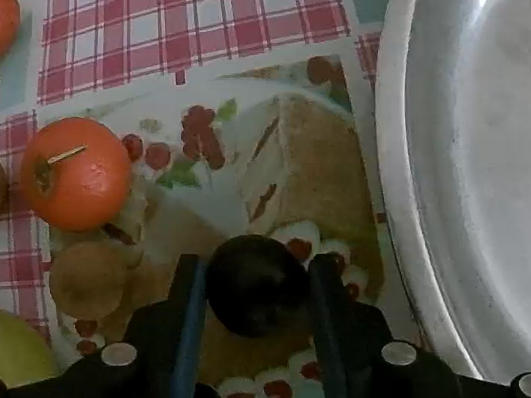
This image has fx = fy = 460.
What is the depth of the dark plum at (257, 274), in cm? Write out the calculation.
Actual size: about 2.9 cm
Endpoints: (257, 234), (257, 339)
Apparent size = 339 - 234 = 105 px
Depth = focal length * actual size / apparent size = 460 * 2.9 / 105 = 12.7 cm
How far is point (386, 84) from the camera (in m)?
0.113
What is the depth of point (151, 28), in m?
0.168
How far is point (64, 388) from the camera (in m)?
0.067
